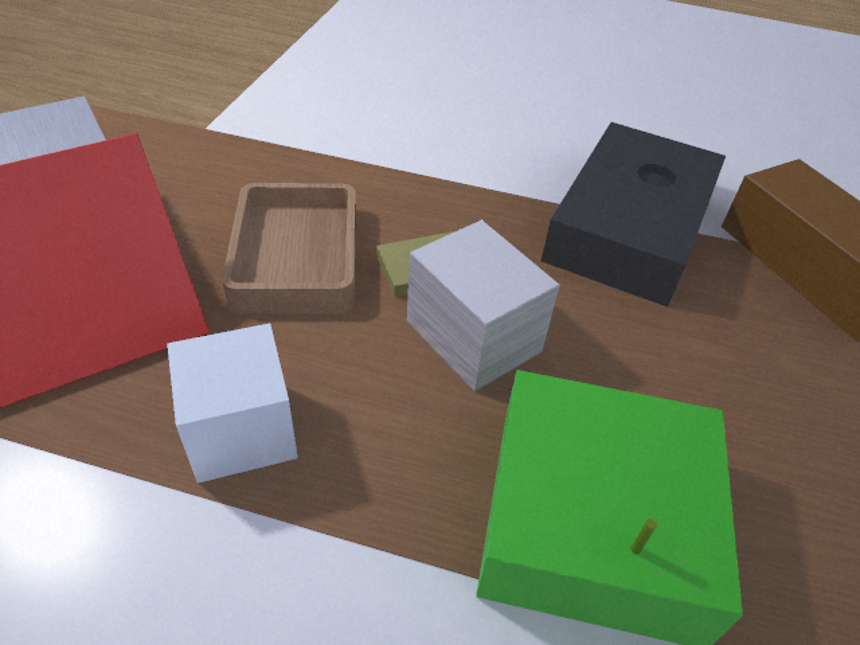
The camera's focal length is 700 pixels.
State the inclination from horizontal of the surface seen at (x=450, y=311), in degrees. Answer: 90°
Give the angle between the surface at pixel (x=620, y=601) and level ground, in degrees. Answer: 90°
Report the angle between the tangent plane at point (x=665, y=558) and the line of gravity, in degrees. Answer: 90°
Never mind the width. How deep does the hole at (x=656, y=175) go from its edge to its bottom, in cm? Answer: 0.7 centimetres
